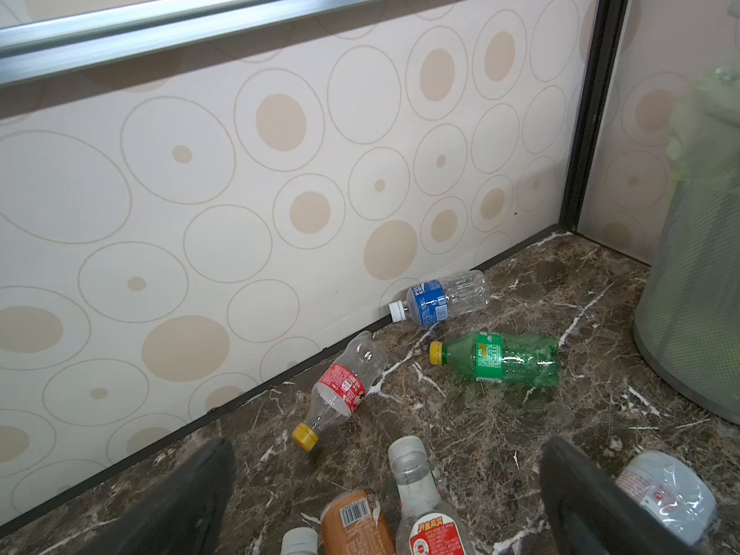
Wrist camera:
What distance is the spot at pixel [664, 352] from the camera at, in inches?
Around 14.1 inches.

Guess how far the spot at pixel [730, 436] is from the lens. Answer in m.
Around 0.308 meters.

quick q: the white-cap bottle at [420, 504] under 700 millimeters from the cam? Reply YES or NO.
YES.

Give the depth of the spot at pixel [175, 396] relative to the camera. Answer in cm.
Around 47.8 centimeters.

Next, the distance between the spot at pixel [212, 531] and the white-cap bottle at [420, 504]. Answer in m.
Around 0.262 meters.

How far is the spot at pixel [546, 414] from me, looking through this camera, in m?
Around 0.369 meters.

